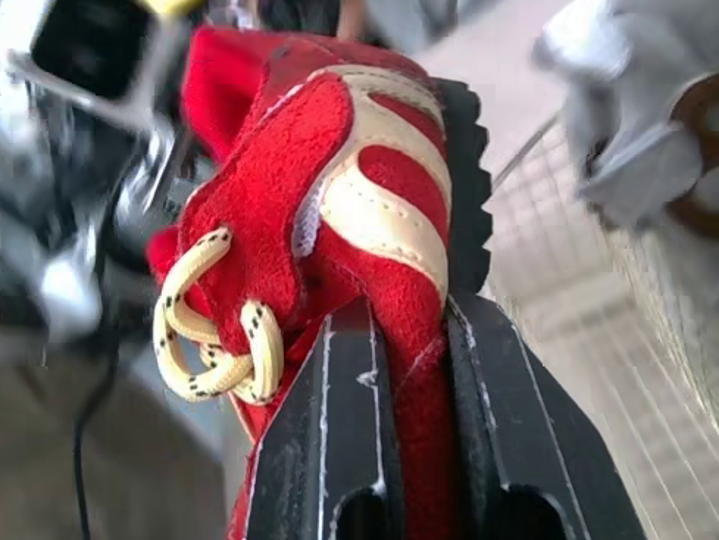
depth check: the surface at (662, 365) beyond the surface at (434, 350)? Return a boolean.
True
what depth is the surface at (622, 347) at
Reply in plain English.
Close to 31.5 cm.
how far is it the surface at (716, 167) to the surface at (213, 386)
Reply in plain English.
Roughly 11.7 cm.
